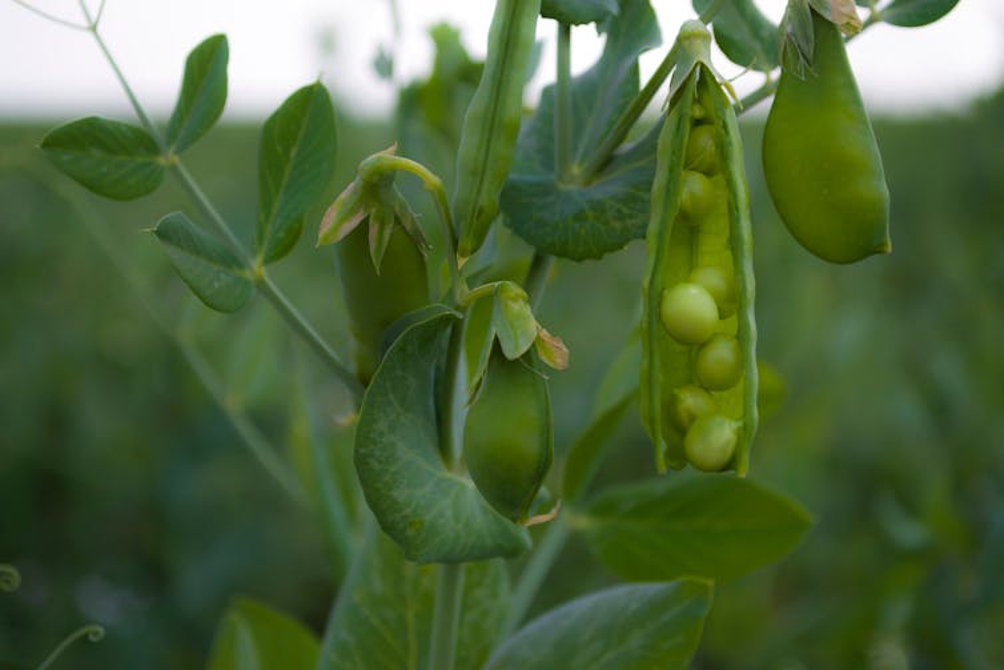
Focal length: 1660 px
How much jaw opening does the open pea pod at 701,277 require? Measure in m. Roughly 0.015m
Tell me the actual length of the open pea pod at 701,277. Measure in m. Roughly 0.061m
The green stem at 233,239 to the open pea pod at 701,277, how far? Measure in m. Roughly 0.073m
